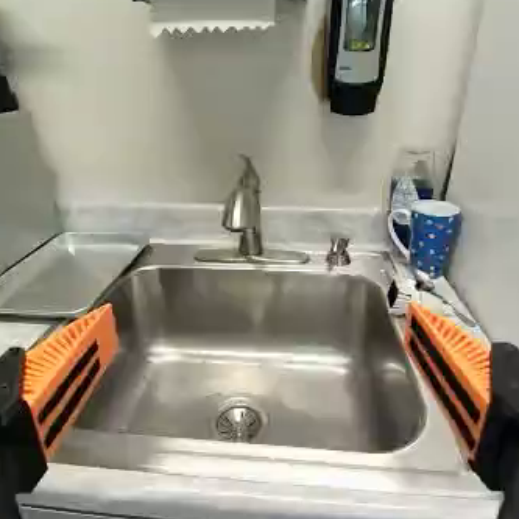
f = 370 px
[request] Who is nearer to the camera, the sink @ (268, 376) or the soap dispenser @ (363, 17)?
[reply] the soap dispenser
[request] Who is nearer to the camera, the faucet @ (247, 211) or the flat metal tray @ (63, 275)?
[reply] the faucet
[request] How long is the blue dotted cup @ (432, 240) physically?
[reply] ~15.3 cm
